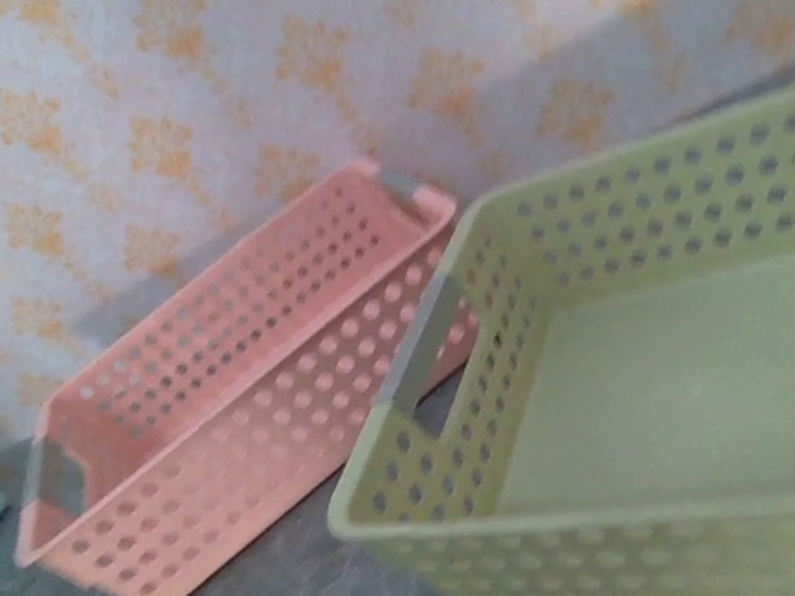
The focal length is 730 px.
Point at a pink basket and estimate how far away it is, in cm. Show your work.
Location: (231, 403)
Opposite edges: (42, 561), (452, 215)
Span in the image = sqrt((452 - 42)**2 + (561 - 215)**2) = 536 px
Physical span ~ 27.3 cm
Distance = focal length * physical span / span in the image = 730 * 27.3 / 536 = 37.2 cm
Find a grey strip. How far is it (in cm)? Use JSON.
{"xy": [52, 474], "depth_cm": 44.2}
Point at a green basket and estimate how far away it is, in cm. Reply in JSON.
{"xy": [771, 387], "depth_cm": 30.8}
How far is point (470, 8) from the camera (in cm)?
48.1
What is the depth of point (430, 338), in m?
0.324
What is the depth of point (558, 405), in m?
0.367
